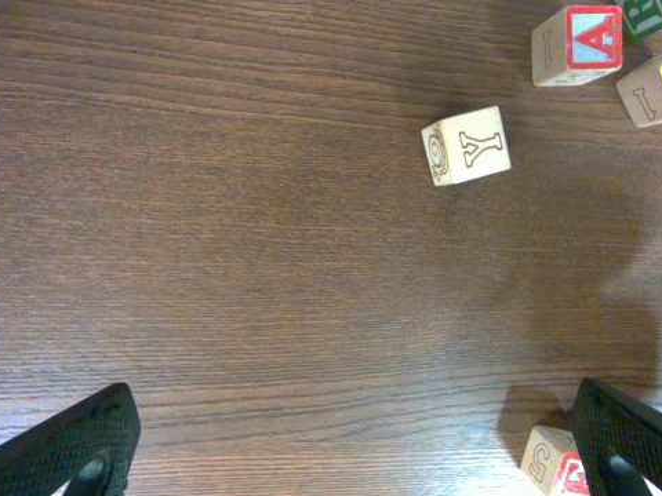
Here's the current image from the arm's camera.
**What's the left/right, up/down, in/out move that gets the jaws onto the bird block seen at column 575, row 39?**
Right 10.3 cm, then up 6.9 cm, then forward 16.2 cm.

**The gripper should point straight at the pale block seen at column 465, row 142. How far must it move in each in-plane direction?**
Right 5.0 cm, then up 2.5 cm.

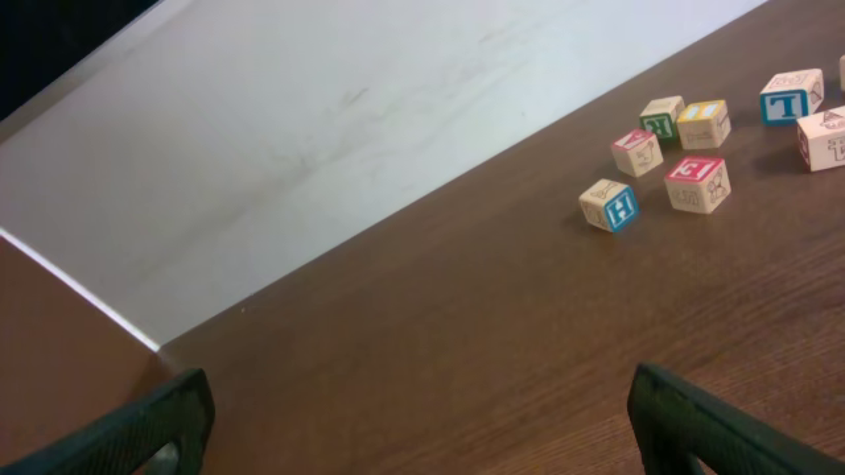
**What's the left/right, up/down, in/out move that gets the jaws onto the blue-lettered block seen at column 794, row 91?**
Right 29.0 cm, then up 2.9 cm, then forward 27.9 cm.

